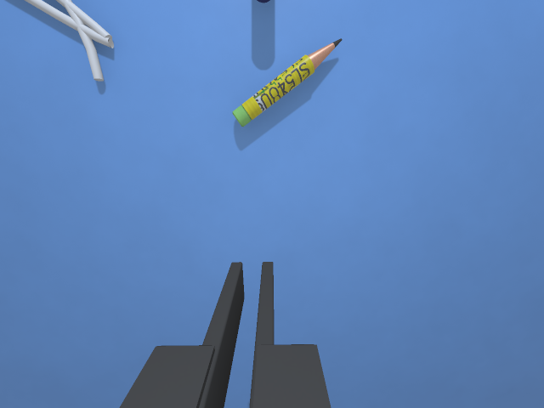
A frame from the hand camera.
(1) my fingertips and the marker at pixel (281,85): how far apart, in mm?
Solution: approximately 147 millimeters
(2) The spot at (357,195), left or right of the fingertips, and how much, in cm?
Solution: 9.4 centimeters right
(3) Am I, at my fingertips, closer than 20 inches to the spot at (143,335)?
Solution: yes
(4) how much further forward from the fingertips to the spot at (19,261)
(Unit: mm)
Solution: approximately 98 millimeters
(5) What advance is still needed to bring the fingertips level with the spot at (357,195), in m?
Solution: approximately 0.114 meters
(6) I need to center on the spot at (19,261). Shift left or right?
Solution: left
